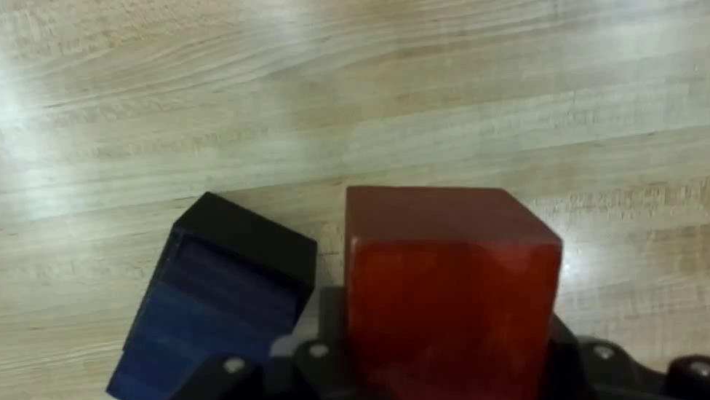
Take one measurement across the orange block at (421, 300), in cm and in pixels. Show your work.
Real span ≈ 4.9 cm
Opposite edges: (346, 299), (552, 304)
Apparent span = √((552 − 346)² + (304 − 299)²) = 206 px
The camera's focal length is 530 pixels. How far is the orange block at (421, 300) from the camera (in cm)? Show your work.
Distance from the camera = focal length × real span ÷ apparent span = 530 × 4.9 ÷ 206 = 12.6 cm
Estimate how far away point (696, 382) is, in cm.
11.2
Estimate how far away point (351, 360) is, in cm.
13.3
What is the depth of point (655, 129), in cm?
27.3
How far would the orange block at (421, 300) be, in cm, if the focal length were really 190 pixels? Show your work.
Distance from the camera = focal length × real span ÷ apparent span = 190 × 4.9 ÷ 206 = 4.5 cm
